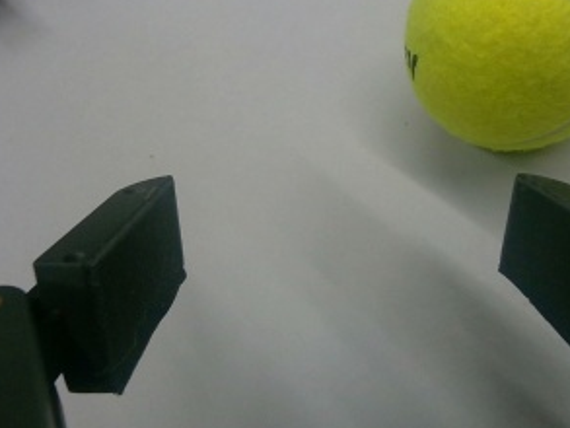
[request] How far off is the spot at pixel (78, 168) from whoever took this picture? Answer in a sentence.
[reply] The spot at pixel (78, 168) sits about 20.4 centimeters away.
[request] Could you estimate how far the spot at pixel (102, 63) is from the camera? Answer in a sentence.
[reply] The spot at pixel (102, 63) sits about 24.0 centimeters away.
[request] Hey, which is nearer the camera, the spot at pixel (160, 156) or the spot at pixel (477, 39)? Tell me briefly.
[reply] Closer: the spot at pixel (477, 39)
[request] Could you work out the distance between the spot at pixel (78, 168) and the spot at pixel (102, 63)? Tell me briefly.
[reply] About 7.2 centimeters, straight-line.
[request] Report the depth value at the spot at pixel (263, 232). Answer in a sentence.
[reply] I'd estimate 15.2 centimeters.
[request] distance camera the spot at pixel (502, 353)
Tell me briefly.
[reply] Close to 10.8 centimeters.
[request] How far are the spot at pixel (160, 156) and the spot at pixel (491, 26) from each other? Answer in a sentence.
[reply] I get 14.0 centimeters.
